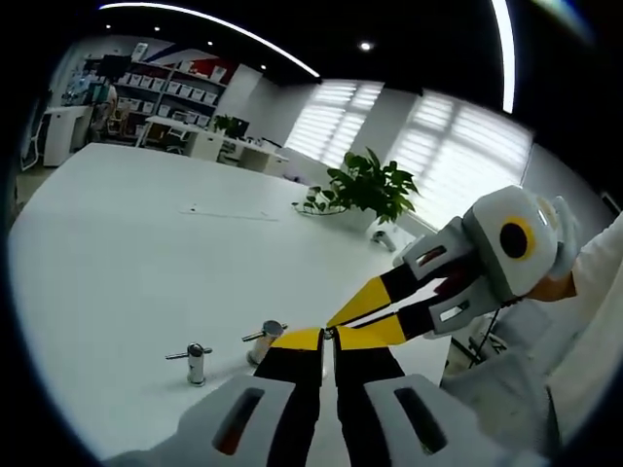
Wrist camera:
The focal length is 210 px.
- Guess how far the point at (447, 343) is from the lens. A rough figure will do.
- Approximately 15 inches.
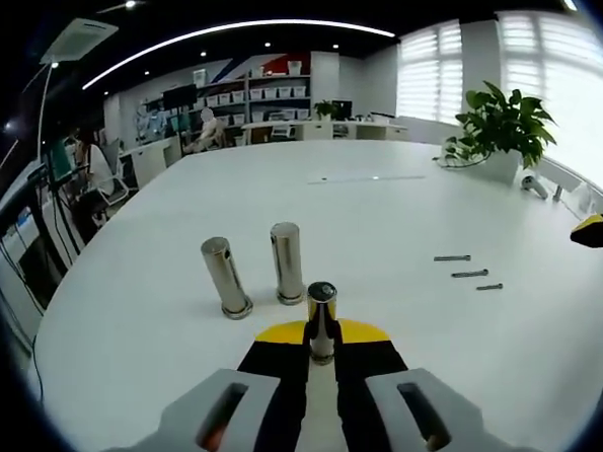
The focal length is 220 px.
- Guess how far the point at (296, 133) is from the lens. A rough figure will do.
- Approximately 131 inches.
